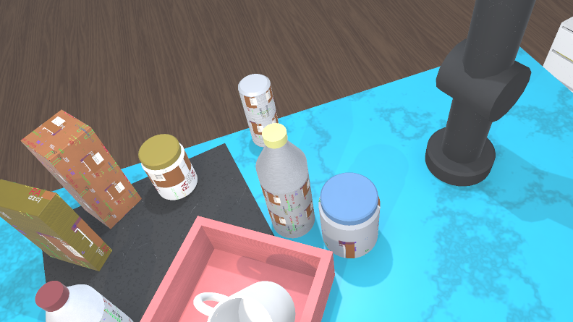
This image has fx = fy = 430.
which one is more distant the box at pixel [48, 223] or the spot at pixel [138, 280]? spot at pixel [138, 280]
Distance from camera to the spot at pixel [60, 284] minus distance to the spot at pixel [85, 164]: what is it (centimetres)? -13.6
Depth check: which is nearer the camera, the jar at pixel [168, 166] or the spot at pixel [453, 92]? spot at pixel [453, 92]
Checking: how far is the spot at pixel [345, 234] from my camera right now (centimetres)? 56.7
